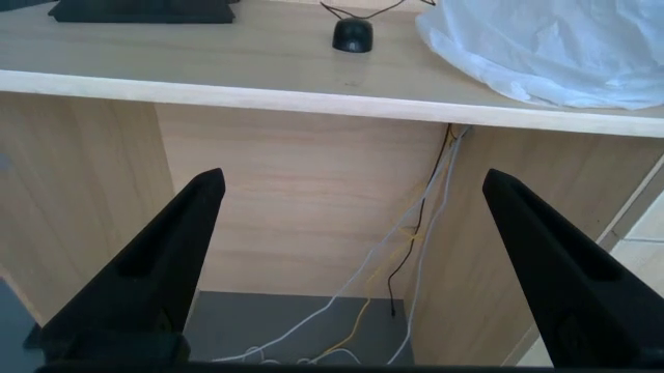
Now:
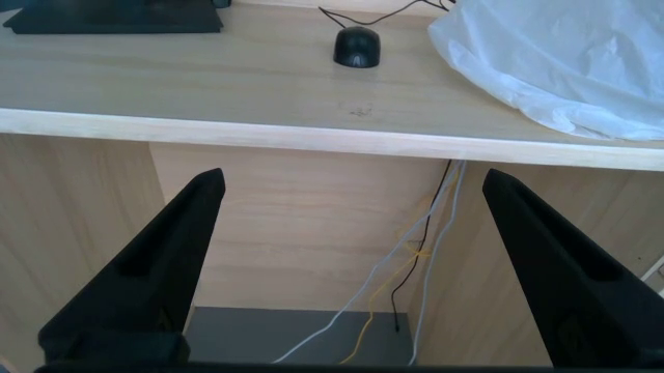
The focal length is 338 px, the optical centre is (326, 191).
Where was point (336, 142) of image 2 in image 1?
[332, 104]
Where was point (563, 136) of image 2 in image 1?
[520, 103]
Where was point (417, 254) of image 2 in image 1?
[412, 238]
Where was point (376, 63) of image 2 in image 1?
[369, 49]
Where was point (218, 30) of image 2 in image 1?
[230, 21]
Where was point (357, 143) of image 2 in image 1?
[349, 105]
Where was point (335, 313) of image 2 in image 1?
[331, 298]
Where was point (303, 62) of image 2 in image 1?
[305, 47]
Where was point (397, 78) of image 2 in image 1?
[386, 60]
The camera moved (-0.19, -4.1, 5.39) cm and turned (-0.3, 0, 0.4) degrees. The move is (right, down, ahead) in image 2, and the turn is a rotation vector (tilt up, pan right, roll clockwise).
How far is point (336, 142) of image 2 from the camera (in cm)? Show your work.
Same point in image 1: (332, 104)
Lens distortion: small
Corrected for the turn = (332, 104) rotated by (0.3, 0, -0.4) degrees = (331, 102)
Disparity in y = 102 - 142 = -40 px
Pixels from centre = 102 - 191 = -89 px
Depth = (focal length * move down - pixels from centre * move ahead) / disparity = (338 * (-4.1) - (-89) * 5.39) / (-40) = (-1385.8 - (-479.71)) / (-40) = -906.09 / (-40) = 22.7 cm
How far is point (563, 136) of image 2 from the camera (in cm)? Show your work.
Same point in image 1: (520, 103)
Lens distortion: too large to triangulate
Estimated depth ~ 24.3 cm
